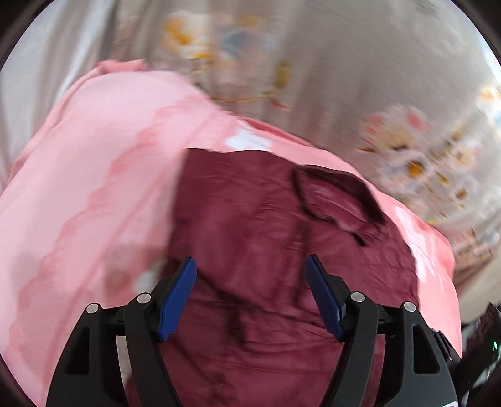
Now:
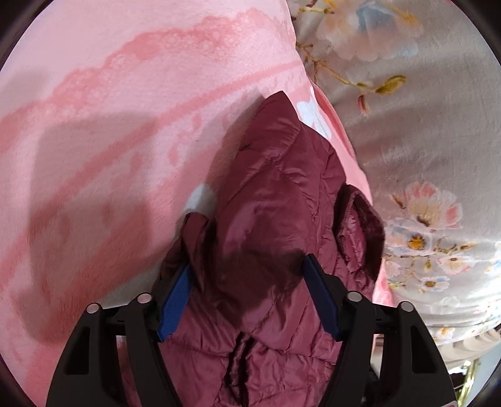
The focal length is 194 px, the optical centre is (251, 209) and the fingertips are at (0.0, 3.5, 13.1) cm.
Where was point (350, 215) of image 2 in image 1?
[319, 188]
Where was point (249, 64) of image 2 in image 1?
[174, 143]
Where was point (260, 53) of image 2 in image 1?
[178, 131]
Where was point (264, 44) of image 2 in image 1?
[177, 124]
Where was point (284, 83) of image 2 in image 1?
[205, 137]
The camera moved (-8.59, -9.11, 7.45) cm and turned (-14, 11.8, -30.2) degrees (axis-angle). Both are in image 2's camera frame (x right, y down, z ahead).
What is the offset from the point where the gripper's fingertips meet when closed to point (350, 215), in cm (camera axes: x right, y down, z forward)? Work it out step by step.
Match in image 1: (319, 188)
Lens distortion: too large to triangulate
Estimated depth ≈ 31.7 cm
Right of the camera ≈ 17.8 cm
Down from the camera ≈ 1.0 cm
Offset = (right, down, depth) − fingertips = (17.8, 1.0, 31.7) − (0.0, 3.5, 13.1) = (17.8, -2.5, 18.6) cm
Would the fingertips close on that exact spot? no
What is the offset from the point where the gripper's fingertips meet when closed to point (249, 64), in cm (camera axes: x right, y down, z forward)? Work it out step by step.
Match in image 1: (174, 143)
Lens distortion: too large to triangulate
Estimated depth ≈ 15.1 cm
Right of the camera ≈ -0.2 cm
Down from the camera ≈ -14.2 cm
Offset = (right, down, depth) − fingertips = (-0.2, -14.2, 15.1) − (0.0, 3.5, 13.1) = (-0.2, -17.7, 2.0) cm
Would the fingertips close on that exact spot? no
